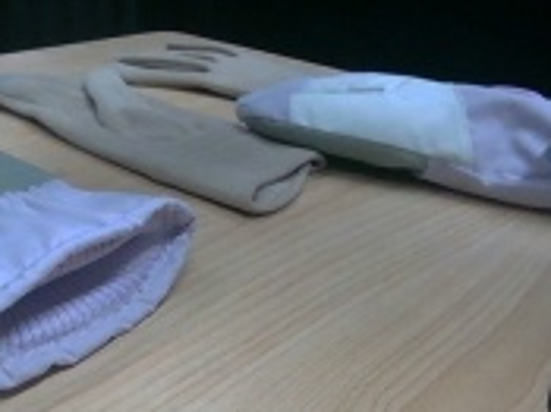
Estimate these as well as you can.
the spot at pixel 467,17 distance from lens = 74.0 centimetres
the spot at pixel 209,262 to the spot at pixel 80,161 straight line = 12.4 centimetres
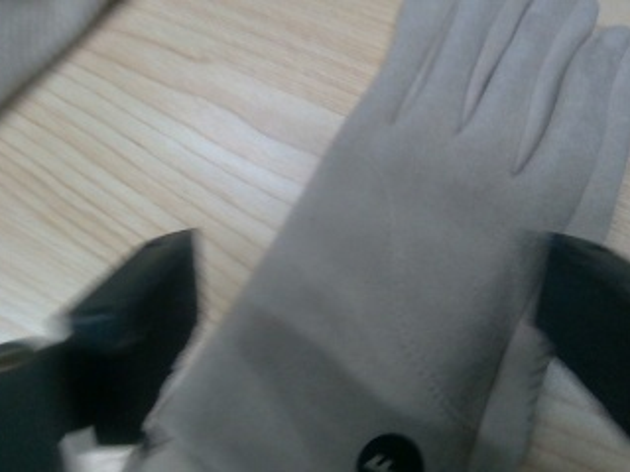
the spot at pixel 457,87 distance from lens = 13.6 centimetres
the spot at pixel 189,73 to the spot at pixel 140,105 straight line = 2.2 centimetres
